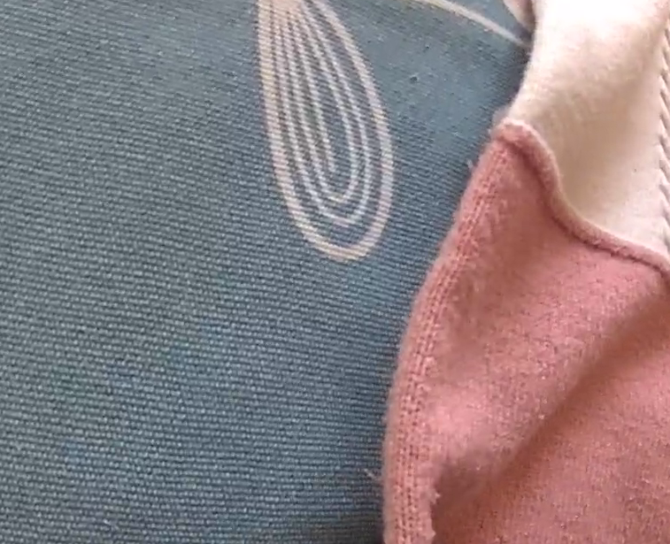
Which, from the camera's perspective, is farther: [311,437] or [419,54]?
[419,54]

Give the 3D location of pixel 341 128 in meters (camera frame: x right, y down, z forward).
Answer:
(0.001, -0.035, 0.160)

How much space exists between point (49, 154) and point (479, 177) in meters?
0.101

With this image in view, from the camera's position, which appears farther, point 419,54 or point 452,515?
point 419,54

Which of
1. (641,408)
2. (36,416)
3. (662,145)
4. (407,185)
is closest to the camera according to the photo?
(36,416)

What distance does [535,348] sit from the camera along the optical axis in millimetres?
160

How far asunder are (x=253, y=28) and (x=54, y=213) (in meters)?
0.064

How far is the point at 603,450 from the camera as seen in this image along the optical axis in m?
0.177

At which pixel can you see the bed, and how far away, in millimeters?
(15, 209), 125 millimeters

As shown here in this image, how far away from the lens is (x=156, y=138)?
13.9 centimetres

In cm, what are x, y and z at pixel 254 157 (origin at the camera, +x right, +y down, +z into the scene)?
(-1.8, -2.6, 14.9)

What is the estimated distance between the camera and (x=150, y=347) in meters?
0.133

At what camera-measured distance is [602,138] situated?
188 millimetres

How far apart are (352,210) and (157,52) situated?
0.197ft

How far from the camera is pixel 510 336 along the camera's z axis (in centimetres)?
15.7

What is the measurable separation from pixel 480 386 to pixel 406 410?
0.024 metres

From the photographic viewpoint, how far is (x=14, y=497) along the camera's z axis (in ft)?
0.379

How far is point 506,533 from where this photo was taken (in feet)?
0.514
